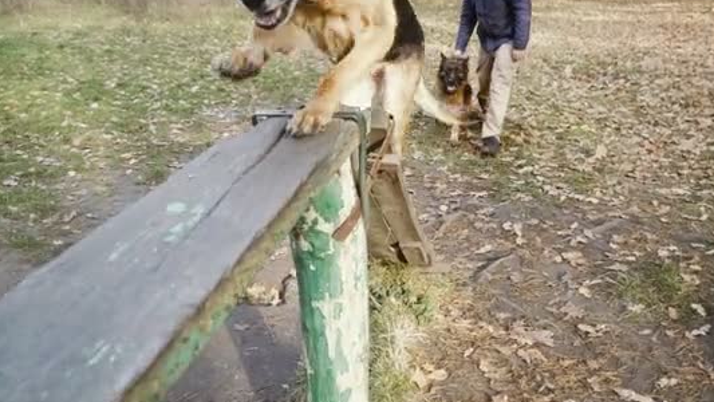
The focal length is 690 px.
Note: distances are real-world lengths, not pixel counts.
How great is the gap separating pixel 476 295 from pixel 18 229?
11.8 ft

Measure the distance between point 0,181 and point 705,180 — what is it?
6.36 meters

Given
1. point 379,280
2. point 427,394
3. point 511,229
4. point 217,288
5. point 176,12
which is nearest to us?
point 217,288

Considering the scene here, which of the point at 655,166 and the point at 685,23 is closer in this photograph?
the point at 655,166

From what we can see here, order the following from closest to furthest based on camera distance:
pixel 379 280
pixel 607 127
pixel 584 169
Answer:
1. pixel 379 280
2. pixel 584 169
3. pixel 607 127

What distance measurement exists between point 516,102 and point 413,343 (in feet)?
19.7

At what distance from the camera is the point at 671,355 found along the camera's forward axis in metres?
3.65

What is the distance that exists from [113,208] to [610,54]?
10.2 metres

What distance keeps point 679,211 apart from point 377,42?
3.55 metres

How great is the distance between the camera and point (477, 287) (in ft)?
14.5

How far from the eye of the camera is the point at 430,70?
1142cm

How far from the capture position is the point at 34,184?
632 cm

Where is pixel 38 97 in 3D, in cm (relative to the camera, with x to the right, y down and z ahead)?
(-411, -134, 888)

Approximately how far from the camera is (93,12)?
1504 cm

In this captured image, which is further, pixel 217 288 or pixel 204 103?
pixel 204 103

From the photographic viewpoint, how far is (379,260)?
14.2ft

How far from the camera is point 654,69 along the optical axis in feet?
36.9

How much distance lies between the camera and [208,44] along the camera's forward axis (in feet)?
41.6

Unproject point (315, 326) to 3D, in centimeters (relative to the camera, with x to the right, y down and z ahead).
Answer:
(-15, 44, 245)

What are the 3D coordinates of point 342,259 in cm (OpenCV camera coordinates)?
(-5, 20, 235)

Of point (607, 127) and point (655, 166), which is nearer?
point (655, 166)

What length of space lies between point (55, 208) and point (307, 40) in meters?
3.60

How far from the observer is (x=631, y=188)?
5.99 metres
